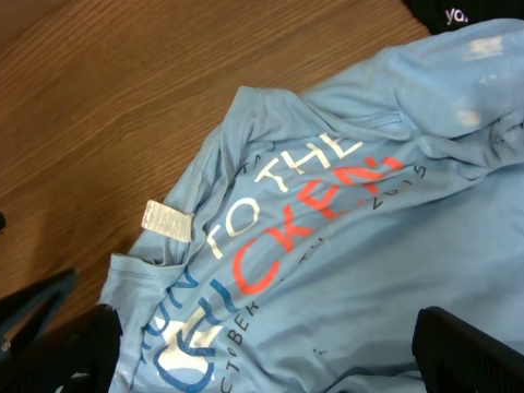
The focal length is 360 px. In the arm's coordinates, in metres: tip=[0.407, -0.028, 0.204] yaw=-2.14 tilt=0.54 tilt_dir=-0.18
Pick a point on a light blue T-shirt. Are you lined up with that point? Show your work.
Light blue T-shirt: pixel (402, 191)
Going straight down, the gripper lands at: (322, 252)
Offset right in the image ≈ 0.064 m
Offset up in the image ≈ 0.050 m
Image right, in the arm's axes = (cos(yaw), sin(yaw)) = (cos(-2.14), sin(-2.14)) = (-0.539, -0.842)
Image up, in the arm's axes = (-sin(yaw), cos(yaw)) = (0.842, -0.539)
Move = offset right × image right + offset up × image up = 0.064 × (-0.539, -0.842) + 0.050 × (0.842, -0.539) = (0.008, -0.081) m
Goal = tip + move = (0.407, -0.028) + (0.008, -0.081) = (0.415, -0.109) m
Length of the move = √(0.008² + (-0.081)²) = 0.081 m
Lined up (within 0.02 m)? 0.081 ≥ 0.02, so no
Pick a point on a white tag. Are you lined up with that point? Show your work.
White tag: pixel (166, 222)
Going straight down, the gripper lands at: (322, 252)
Offset right in the image ≈ -0.138 m
Offset up in the image ≈ 0.025 m
Image right, in the arm's axes = (cos(yaw), sin(yaw)) = (cos(-2.14), sin(-2.14)) = (-0.539, -0.842)
Image up, in the arm's axes = (-sin(yaw), cos(yaw)) = (0.842, -0.539)
Move = offset right × image right + offset up × image up = -0.138 × (-0.539, -0.842) + 0.025 × (0.842, -0.539) = (0.095, 0.103) m
Goal = tip + move = (0.407, -0.028) + (0.095, 0.103) = (0.502, 0.075) m
Length of the move = √(0.095² + 0.103²) = 0.140 m
Lined up (within 0.02 m)? 0.140 ≥ 0.02, so no
